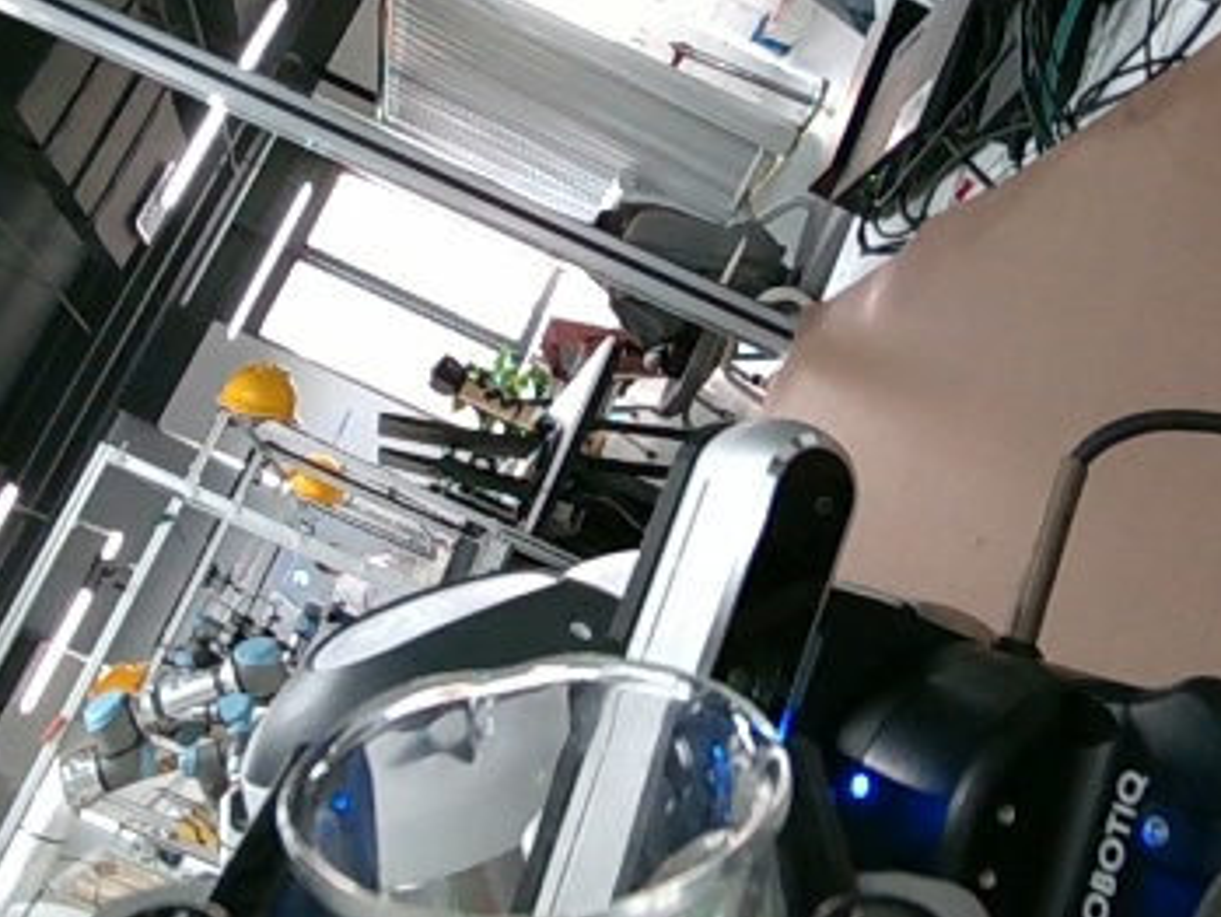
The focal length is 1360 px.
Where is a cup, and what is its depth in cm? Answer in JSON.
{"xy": [537, 845], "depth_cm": 15.6}
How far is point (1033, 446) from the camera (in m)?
0.73
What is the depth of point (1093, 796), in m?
0.31
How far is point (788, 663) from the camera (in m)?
0.32
